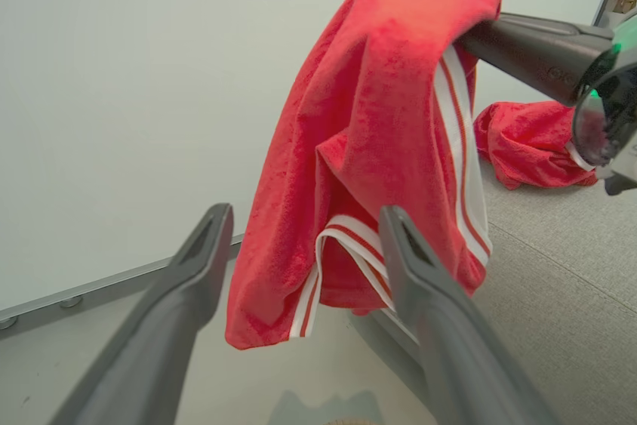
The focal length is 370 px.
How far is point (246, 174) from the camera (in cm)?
74.5
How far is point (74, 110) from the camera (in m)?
0.523
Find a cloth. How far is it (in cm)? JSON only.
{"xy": [521, 130], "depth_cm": 45.6}
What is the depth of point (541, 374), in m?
0.402
